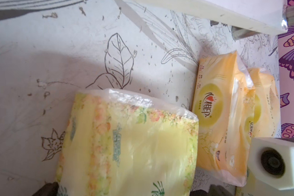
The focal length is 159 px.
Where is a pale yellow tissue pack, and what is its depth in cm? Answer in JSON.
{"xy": [128, 148], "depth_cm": 8.8}
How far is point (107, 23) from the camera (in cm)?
12.6
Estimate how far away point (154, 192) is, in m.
0.097
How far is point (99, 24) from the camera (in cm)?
12.1
